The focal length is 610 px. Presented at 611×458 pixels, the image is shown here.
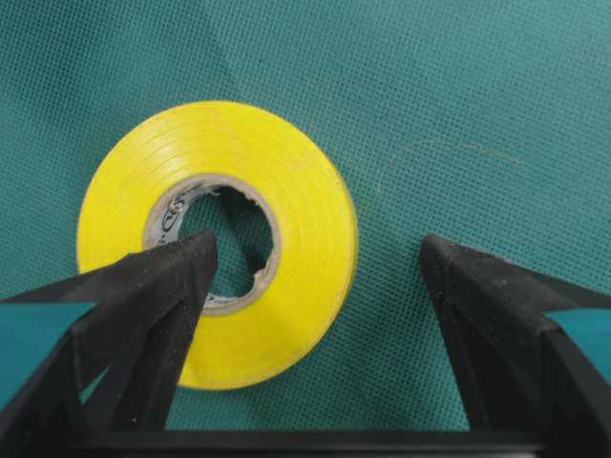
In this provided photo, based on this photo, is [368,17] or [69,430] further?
[368,17]

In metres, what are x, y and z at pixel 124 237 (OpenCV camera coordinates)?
(-0.047, 0.004, 0.162)

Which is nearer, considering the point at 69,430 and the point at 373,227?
the point at 69,430

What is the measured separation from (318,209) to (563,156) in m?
0.068

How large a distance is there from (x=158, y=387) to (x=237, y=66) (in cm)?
9.5

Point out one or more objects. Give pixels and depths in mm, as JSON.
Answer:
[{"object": "yellow tape", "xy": [218, 244], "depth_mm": 178}, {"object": "green cloth", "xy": [458, 86], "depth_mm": 170}]

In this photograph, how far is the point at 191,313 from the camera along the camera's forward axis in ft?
0.497

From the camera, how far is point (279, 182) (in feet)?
0.511

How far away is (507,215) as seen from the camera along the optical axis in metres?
0.167

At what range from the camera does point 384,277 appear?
0.172m

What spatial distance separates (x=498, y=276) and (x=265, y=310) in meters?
0.060

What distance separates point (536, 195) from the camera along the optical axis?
16.6 cm

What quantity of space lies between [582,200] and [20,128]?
0.165 meters

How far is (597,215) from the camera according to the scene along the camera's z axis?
164 mm

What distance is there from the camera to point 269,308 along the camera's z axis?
0.510ft

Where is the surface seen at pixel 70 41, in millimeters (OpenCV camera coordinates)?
(-72, -55, 187)

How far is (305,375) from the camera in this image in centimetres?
17.4

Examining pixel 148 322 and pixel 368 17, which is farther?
pixel 368 17
